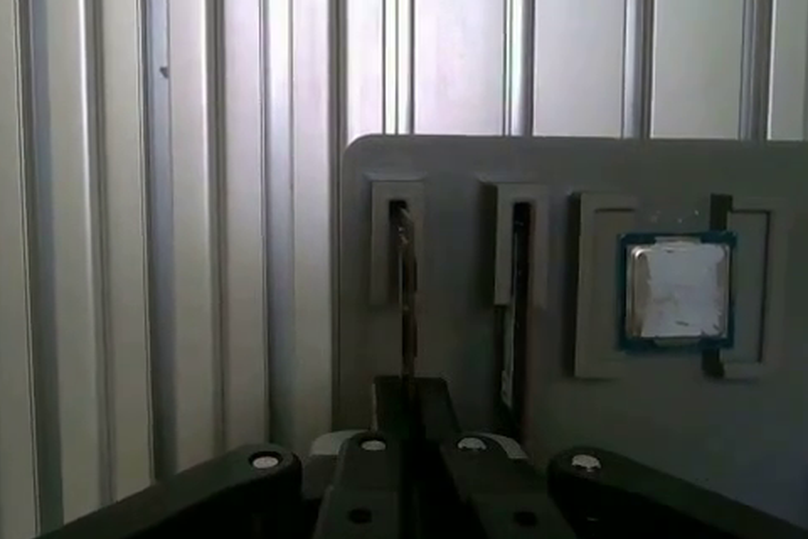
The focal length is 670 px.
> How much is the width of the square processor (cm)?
3.4 cm
